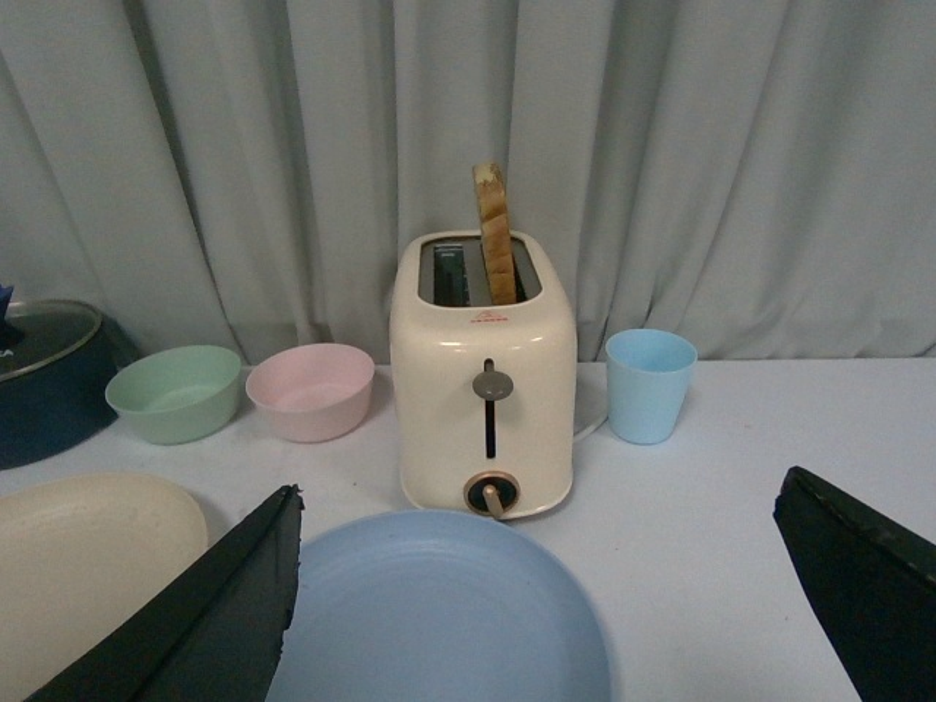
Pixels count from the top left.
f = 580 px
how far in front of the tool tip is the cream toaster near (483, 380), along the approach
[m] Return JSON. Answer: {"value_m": 0.224}
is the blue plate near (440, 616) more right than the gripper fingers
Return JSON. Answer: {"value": false}
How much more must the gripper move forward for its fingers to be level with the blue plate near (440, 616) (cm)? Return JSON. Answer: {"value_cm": 15.8}
